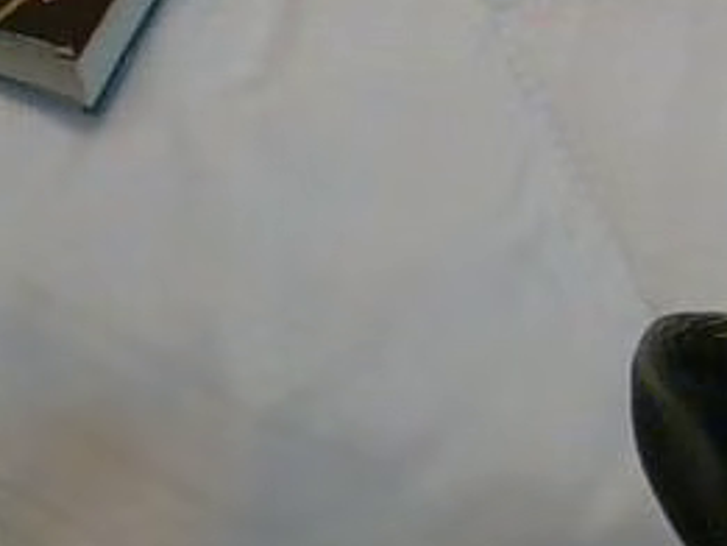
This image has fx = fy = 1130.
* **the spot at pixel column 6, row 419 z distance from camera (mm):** 160
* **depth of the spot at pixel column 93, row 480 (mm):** 160
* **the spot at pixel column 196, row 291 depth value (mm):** 159
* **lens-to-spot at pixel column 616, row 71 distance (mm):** 170
